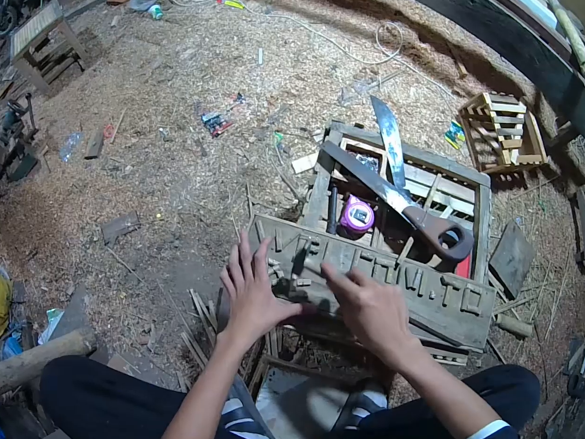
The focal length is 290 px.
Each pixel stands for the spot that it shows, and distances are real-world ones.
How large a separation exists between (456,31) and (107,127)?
5.609 feet

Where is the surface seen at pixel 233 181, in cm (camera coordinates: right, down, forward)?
(-19.7, -12.8, 94.7)

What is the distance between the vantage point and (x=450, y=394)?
0.962 ft

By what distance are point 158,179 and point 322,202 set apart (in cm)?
67.1

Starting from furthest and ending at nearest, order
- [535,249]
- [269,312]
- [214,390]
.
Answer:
1. [535,249]
2. [269,312]
3. [214,390]

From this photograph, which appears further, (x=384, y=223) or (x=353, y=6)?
(x=353, y=6)

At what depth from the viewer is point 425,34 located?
108.5 cm

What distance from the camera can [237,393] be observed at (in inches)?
21.25

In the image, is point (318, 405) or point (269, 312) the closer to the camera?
point (269, 312)

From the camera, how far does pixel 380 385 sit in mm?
600

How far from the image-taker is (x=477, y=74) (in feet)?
3.423

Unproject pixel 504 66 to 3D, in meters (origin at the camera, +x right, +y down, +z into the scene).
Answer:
(1.079, -0.796, 1.032)

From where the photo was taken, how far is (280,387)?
577mm

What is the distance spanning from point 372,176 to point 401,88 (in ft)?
2.564

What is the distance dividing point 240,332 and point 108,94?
4.108ft

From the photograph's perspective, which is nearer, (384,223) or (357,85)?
(384,223)

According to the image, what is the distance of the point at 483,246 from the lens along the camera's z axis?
20.01 inches

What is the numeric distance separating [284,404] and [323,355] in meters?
0.262

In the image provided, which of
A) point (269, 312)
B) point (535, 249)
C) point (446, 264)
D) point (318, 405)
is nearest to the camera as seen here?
point (269, 312)

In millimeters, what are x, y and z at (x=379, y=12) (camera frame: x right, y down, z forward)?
(423, -1027, 1111)

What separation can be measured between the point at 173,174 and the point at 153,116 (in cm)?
29.1

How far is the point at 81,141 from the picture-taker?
0.956 m

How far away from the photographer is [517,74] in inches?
40.58
